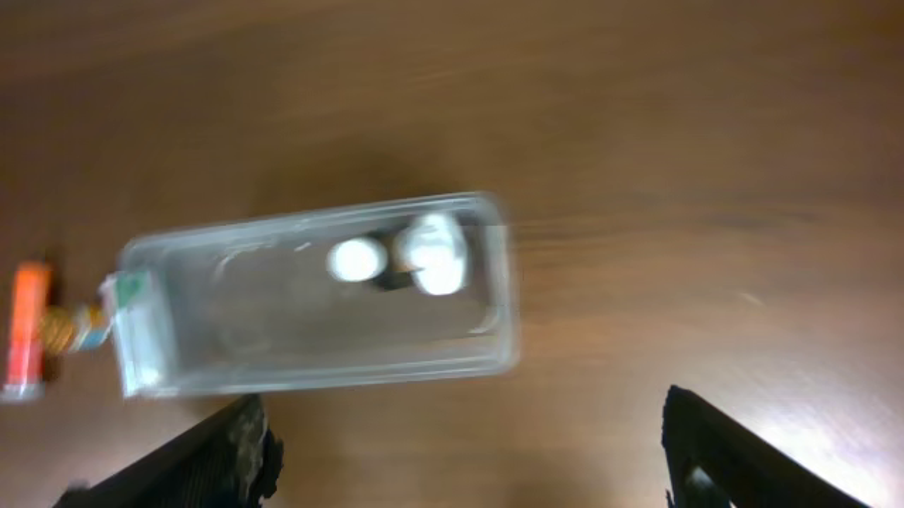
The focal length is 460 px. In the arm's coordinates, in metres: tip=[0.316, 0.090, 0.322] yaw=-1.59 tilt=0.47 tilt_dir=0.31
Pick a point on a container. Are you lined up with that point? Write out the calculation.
Container: at (240, 322)
Spot straight below the gripper: (507, 297)
Error right in the picture: about -0.272 m
Error up in the picture: about -0.033 m
Picture right, in the arm's axes = (cos(yaw), sin(yaw)) = (cos(-1.59), sin(-1.59)) = (-0.019, -1.000)
Picture up, in the arm's axes = (-sin(yaw), cos(yaw)) = (1.000, -0.019)
Move = error right * picture right + error up * picture up = -0.272 * (-0.019, -1.000) + (-0.033) * (1.000, -0.019) = (-0.028, 0.273) m
Goal = tip + move = (0.316, 0.090) + (-0.028, 0.273) = (0.288, 0.363) m
Length of the move = sqrt((-0.028)^2 + 0.273^2) = 0.274 m
Lined up (within 0.02 m)? 0.274 >= 0.02, so no
